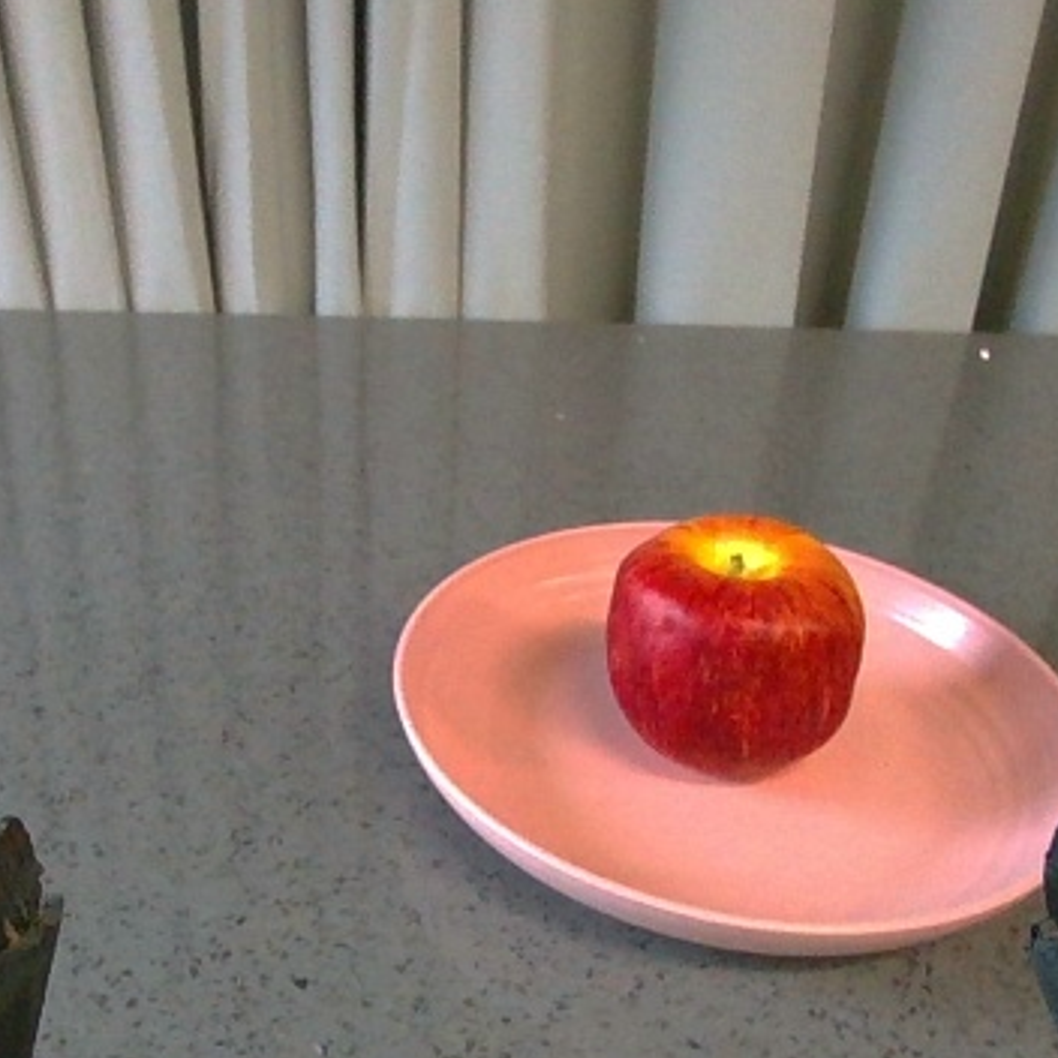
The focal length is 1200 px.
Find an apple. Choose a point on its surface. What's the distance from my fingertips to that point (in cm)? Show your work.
Where the fingertips would meet: at (519, 835), depth ≈ 10.2 cm
Apple: at (734, 644), depth ≈ 31.0 cm
Forward = object depth - fingertip depth = 31.0 - 10.2 = 20.8 cm
Right of the fingertips ≈ 7.4 cm
Down from the fingertips ≈ -0.5 cm
Straight-line distance = √(forward² + right² + down²) = √(20.8² + 7.4² + (-0.5)²) = 22.1 cm
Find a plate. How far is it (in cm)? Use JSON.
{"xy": [900, 840], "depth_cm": 32.6}
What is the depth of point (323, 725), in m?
0.371
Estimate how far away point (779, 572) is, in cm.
32.2
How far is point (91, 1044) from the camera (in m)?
0.266
